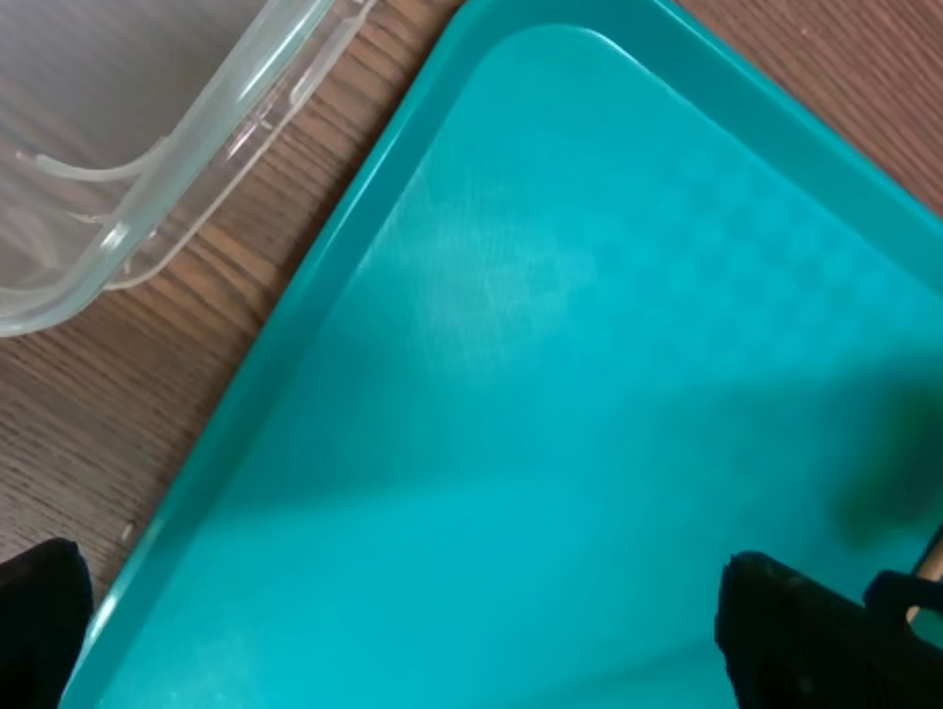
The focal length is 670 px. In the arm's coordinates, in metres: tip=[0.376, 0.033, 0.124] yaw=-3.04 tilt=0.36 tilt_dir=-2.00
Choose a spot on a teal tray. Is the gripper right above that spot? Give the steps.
Teal tray: pixel (641, 352)
Going straight down, the gripper lands at: (330, 389)
Gap right in the image ≈ 0.112 m
Gap up in the image ≈ 0.011 m
Image right, in the arm's axes = (cos(yaw), sin(yaw)) = (cos(-3.04), sin(-3.04)) = (-0.995, -0.101)
Image up, in the arm's axes = (-sin(yaw), cos(yaw)) = (0.101, -0.995)
Move = gap right × image right + gap up × image up = 0.112 × (-0.995, -0.101) + 0.011 × (0.101, -0.995) = (-0.110, -0.022) m
Target = tip + move = (0.376, 0.033) + (-0.110, -0.022) = (0.266, 0.011) m
Length of the move = √((-0.110)² + (-0.022)²) = 0.112 m
Lined up (within 0.02 m)? 0.112 ≥ 0.02, so no
